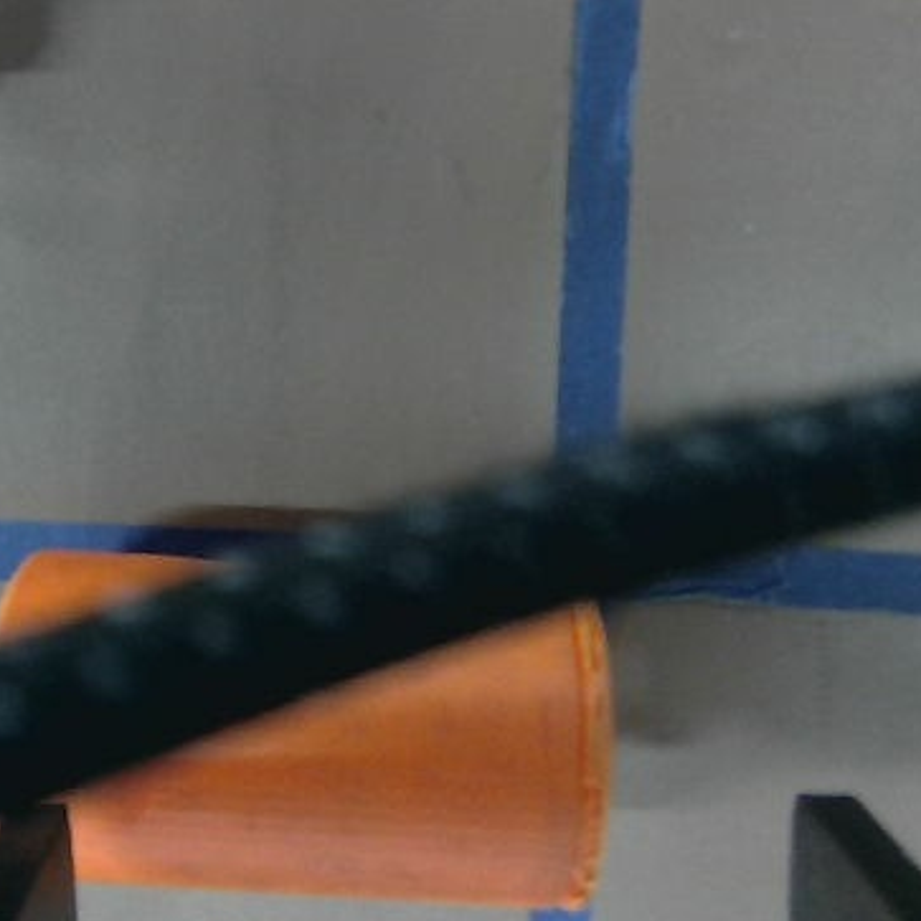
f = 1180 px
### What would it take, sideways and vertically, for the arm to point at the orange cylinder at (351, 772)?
1.0cm to the left; 1.0cm up

